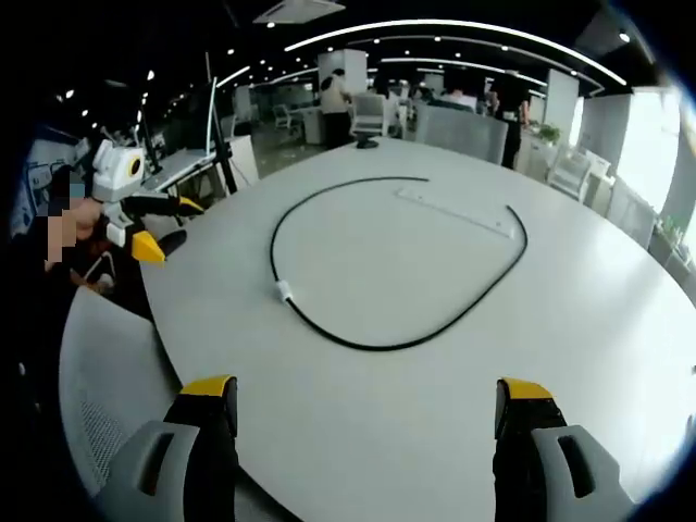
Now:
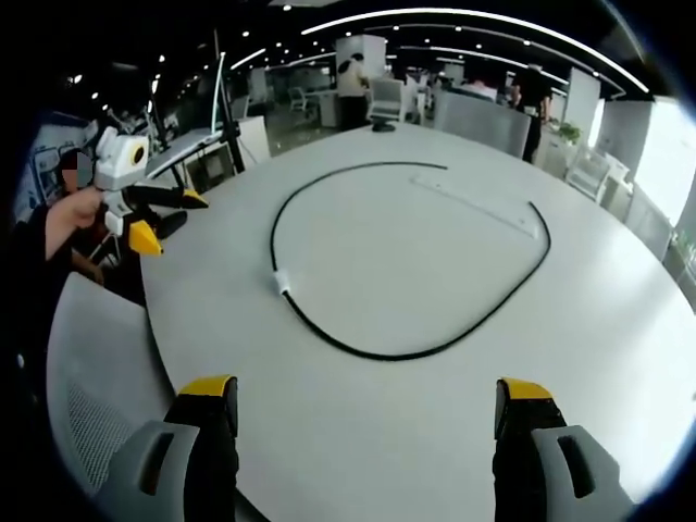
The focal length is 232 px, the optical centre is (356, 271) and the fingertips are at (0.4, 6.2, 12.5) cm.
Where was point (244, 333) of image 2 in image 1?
[250, 337]
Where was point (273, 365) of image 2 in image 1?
[280, 364]
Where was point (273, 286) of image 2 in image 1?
[276, 294]
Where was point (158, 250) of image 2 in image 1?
[161, 259]
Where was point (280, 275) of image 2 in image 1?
[282, 285]
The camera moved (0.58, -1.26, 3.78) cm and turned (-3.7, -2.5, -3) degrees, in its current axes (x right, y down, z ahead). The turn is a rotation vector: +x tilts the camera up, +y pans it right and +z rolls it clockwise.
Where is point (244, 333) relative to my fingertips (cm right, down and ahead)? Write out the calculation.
Match in image 1: (250, 337)
Lens distortion: too large to triangulate
Depth ≈ 25.0 cm
Right of the camera ≈ -13.6 cm
Down from the camera ≈ 7.5 cm
From the fingertips = (right, down, depth) − fingertips = (-13.6, 7.5, 25.0) − (0.4, 6.2, 12.5) = (-14.0, 1.3, 12.5) cm
Between the fingers? no
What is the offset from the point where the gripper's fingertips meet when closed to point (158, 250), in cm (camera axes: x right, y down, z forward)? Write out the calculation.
Match in image 1: (161, 259)
Lens distortion: too large to triangulate
Depth ≈ 17.8 cm
Right of the camera ≈ -21.1 cm
Down from the camera ≈ -2.2 cm
From the fingertips = (right, down, depth) − fingertips = (-21.1, -2.2, 17.8) − (0.4, 6.2, 12.5) = (-21.5, -8.4, 5.3) cm
Between the fingers? no
